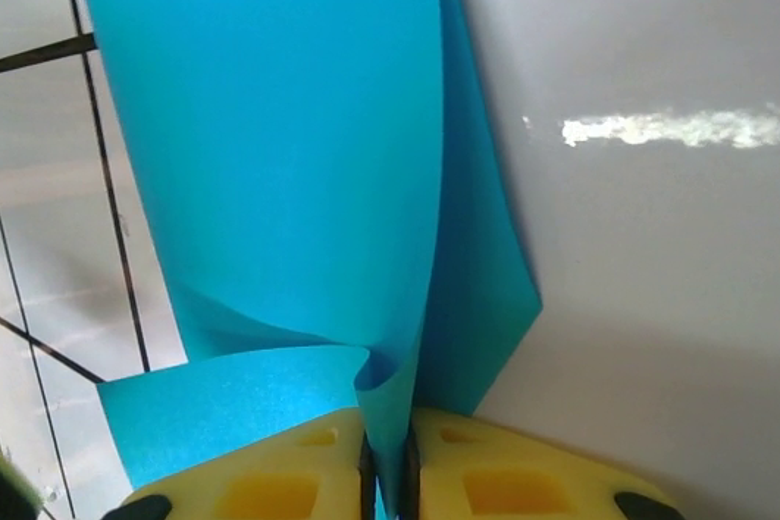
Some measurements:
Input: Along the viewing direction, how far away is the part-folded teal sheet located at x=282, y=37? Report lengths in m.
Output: The part-folded teal sheet sits about 0.089 m away.
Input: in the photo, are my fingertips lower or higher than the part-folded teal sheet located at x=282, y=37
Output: The fingertips are lower in the photo.
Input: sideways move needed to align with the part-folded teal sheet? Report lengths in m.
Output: 0.017 m to the left.
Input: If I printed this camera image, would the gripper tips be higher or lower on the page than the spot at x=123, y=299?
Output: In the camera image, the gripper tips appear lower than the spot at x=123, y=299.
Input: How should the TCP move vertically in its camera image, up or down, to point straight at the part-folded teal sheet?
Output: Go up.
